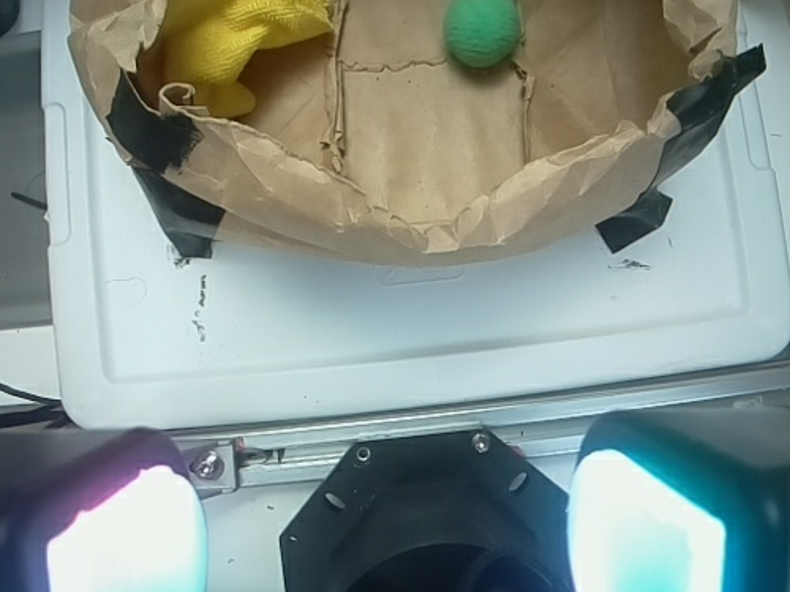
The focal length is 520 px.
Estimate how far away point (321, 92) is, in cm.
29.9
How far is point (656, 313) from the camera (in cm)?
29.2
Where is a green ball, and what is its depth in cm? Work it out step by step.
Location: (482, 26)
Edge pixels: (443, 27), (522, 27)
Apparent size = 522 - 443 = 79 px
Actual size ≈ 4.4 cm
Depth = focal length * actual size / apparent size = 520 * 4.4 / 79 = 29.0 cm
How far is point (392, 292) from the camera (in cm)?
29.4
